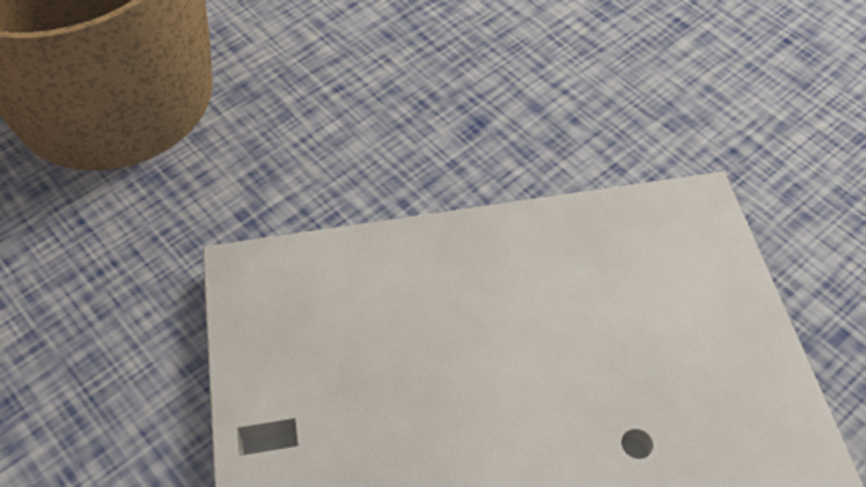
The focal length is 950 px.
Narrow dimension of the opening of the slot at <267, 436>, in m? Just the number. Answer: 0.011
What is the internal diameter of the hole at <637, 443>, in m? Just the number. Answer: 0.011
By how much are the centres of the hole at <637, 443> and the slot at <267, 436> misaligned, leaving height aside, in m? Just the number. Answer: 0.128
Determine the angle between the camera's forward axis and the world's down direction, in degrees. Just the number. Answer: 34
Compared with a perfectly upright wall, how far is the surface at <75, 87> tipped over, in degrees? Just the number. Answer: 4
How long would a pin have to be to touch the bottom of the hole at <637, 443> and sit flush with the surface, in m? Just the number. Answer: 0.009
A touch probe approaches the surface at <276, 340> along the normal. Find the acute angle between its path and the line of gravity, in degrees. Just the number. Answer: 0
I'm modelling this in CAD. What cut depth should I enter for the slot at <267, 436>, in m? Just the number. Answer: 0.012
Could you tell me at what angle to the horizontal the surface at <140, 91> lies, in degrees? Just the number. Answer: 85
